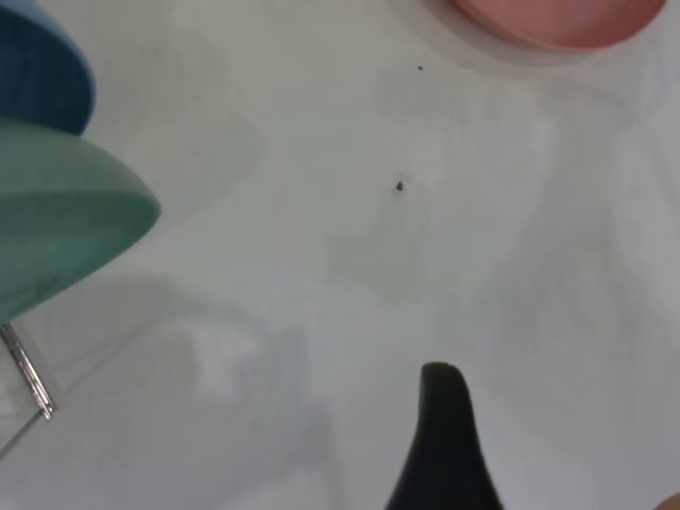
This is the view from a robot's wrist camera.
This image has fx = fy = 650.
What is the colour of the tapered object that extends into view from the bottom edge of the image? Black
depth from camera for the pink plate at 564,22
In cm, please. 38.2 centimetres
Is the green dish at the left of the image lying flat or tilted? Tilted
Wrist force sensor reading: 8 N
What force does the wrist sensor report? The wrist sensor reports a force of 8 N.
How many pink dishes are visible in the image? There is one pink dish visible.
